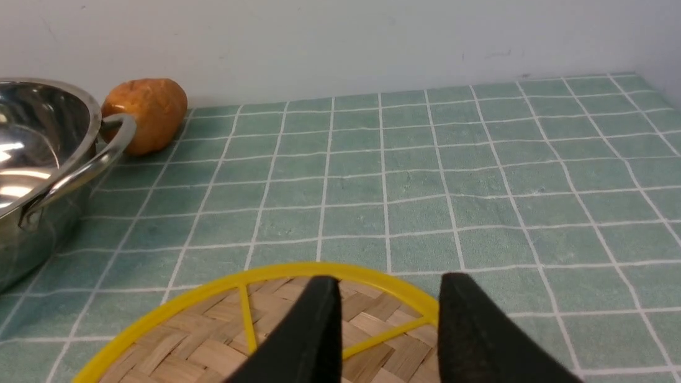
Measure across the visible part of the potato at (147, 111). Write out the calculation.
Real span ≈ 5.8 cm
Opposite edges: (129, 81), (168, 144)
Apparent span = sqrt((168 - 129)^2 + (144 - 81)^2) = 74 px
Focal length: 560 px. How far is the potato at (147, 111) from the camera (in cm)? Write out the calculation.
Depth = focal length * real span / apparent span = 560 * 5.8 / 74 = 43.9 cm
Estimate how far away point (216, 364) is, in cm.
27.1
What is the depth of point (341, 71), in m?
0.519
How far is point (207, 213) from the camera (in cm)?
39.3
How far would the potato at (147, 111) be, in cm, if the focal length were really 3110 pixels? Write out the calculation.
Depth = focal length * real span / apparent span = 3110 * 5.8 / 74 = 243.8 cm
